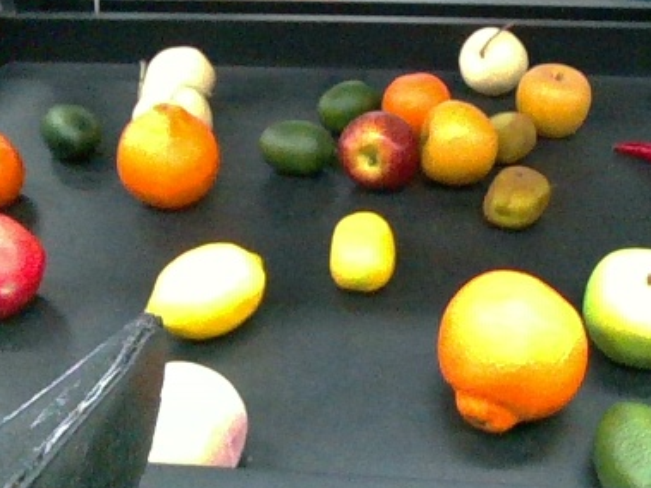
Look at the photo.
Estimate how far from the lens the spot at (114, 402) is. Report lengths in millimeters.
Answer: About 87 mm.
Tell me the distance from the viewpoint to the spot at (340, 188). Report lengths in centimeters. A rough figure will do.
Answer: About 72 cm.
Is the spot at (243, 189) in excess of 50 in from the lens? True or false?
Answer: False.
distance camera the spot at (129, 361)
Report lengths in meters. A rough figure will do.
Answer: About 0.09 m.
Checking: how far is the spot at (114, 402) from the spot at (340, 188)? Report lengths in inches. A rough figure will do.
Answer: About 25 in.
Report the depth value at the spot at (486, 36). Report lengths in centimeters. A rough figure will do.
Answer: About 90 cm.
